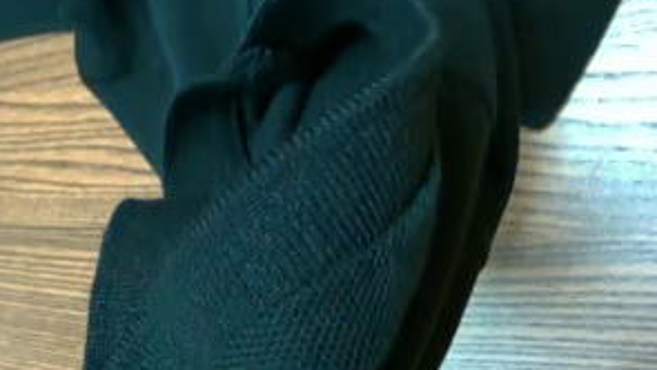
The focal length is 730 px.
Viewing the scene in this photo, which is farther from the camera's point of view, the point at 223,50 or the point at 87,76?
the point at 87,76

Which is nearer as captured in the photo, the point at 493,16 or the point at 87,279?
the point at 493,16

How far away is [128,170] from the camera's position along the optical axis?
13.81 inches

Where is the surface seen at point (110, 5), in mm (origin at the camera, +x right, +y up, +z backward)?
(-108, 89, -348)

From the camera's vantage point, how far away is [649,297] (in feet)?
0.875

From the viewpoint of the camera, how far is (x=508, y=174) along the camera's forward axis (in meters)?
0.279

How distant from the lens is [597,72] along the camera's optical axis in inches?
10.89

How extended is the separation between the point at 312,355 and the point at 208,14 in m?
0.259

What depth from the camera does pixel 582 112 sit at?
10.93 inches

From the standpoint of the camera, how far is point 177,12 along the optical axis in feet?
1.079

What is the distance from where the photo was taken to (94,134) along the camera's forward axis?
0.359m

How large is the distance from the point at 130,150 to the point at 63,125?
46 millimetres

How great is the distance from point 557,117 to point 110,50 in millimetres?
205

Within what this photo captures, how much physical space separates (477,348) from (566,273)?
0.044 meters

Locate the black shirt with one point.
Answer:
[292, 212]

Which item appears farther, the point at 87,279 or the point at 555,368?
the point at 87,279

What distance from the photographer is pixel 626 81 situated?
27.3 centimetres

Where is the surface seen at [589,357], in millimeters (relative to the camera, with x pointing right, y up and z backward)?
(93, -62, -273)
